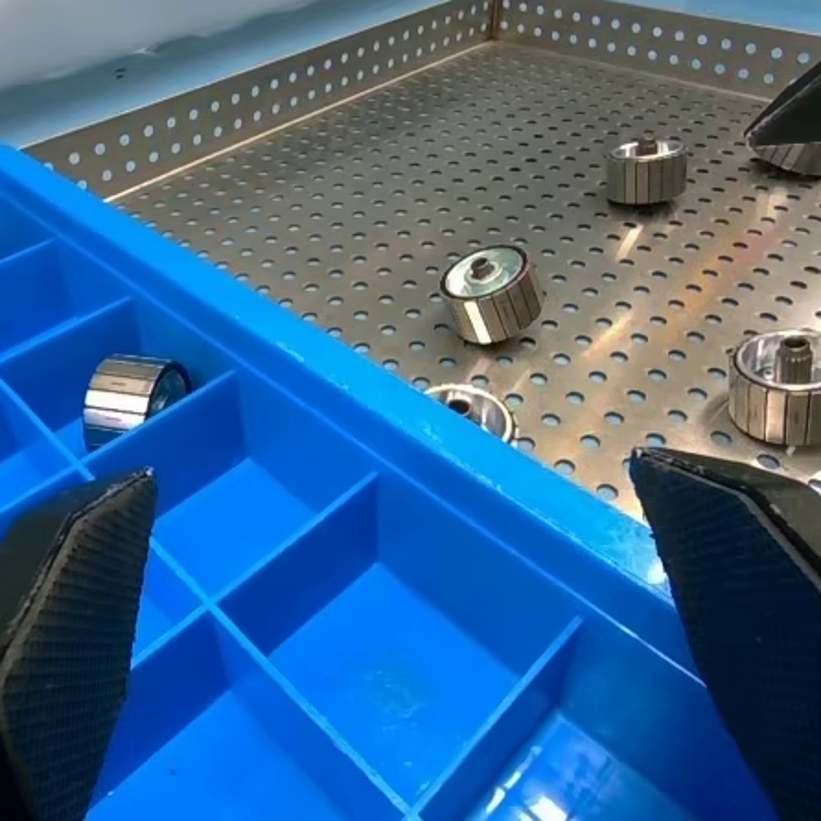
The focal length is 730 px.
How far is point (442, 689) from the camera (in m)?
0.170
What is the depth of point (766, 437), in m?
0.235
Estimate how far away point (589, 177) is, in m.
0.386
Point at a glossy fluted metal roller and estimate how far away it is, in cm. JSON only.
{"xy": [792, 378], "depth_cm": 23.4}
